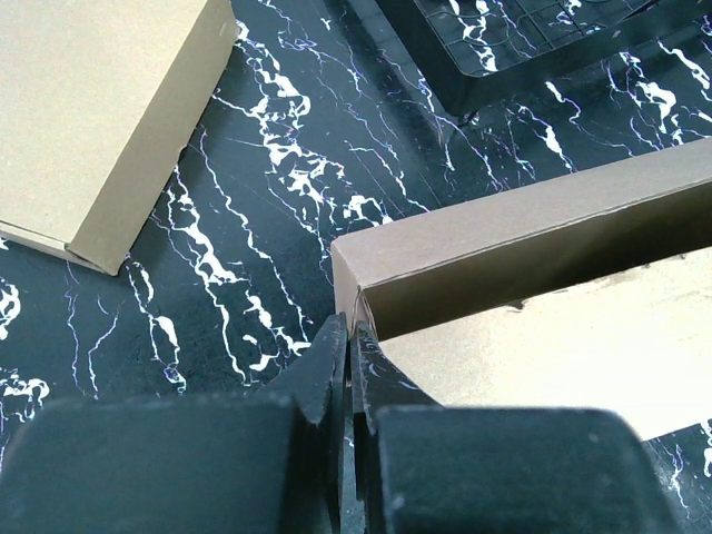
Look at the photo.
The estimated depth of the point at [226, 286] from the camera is 0.345 m.
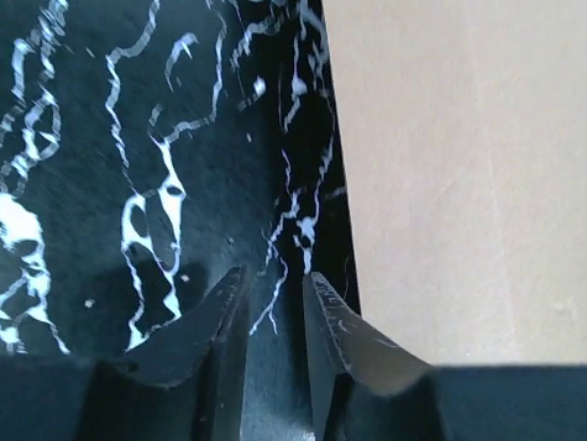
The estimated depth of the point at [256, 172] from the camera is 0.225 m.
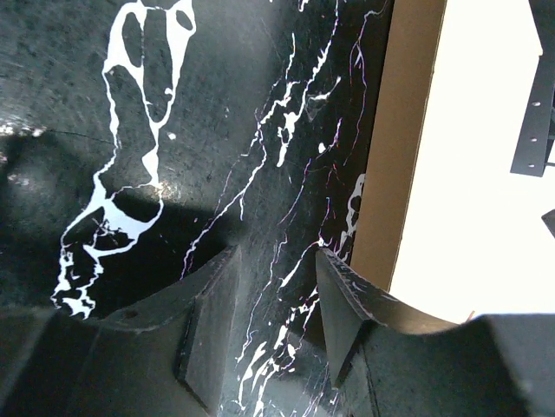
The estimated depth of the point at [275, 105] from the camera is 0.151 m.
